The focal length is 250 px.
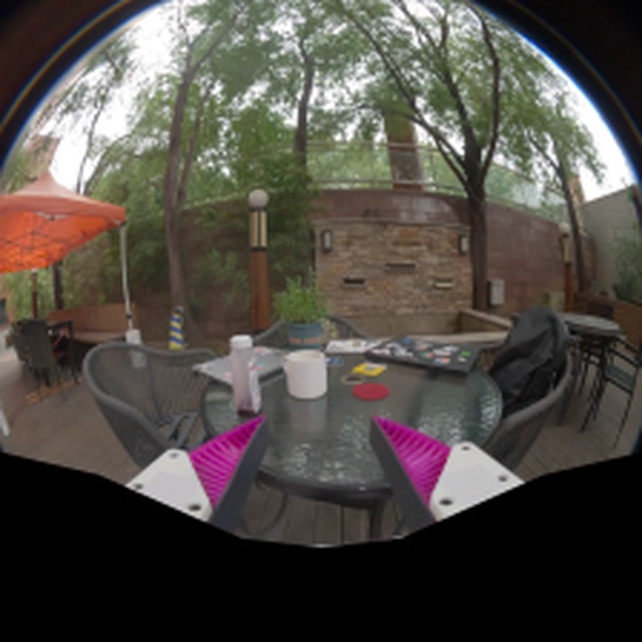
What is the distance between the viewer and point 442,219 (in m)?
3.457

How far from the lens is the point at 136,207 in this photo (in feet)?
9.178

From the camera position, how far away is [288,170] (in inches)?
115.05

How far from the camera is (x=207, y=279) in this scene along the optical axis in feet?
10.585

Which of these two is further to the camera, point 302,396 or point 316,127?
point 316,127

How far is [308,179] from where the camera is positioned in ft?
9.805

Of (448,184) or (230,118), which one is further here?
(448,184)

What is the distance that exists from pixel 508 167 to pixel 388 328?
4.082 meters

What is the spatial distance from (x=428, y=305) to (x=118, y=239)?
5.231 metres

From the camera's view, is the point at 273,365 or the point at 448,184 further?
the point at 448,184

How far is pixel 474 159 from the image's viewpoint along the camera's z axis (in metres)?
2.852

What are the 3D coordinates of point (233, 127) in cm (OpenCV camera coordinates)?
(-134.9, -291.0, 274.7)

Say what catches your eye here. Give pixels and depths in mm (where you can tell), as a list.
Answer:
- potted plant [299,302]: 894 mm
- white cup [308,374]: 557 mm
- dark bag [528,356]: 585 mm
- brick wall [388,259]: 3571 mm
- round glass patio table [322,437]
- orange umbrella [47,219]

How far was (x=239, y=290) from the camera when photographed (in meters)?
3.073

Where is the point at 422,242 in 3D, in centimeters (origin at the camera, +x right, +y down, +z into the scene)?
(154.5, -119.5, 352.2)

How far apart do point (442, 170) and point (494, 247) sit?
1.606 meters

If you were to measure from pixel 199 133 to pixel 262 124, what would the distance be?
1.050 meters

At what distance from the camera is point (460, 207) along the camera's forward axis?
3409mm
